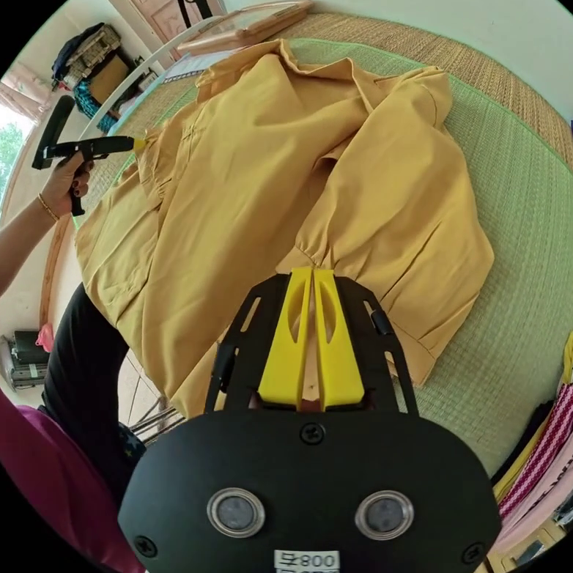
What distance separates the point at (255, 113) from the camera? 23.6 cm
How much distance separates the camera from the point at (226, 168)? 25.4 cm
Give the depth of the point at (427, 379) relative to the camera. 17.8 cm
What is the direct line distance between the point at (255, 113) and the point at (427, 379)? 41.2 cm
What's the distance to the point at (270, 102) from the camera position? 23.3 cm
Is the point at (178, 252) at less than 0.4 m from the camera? Yep
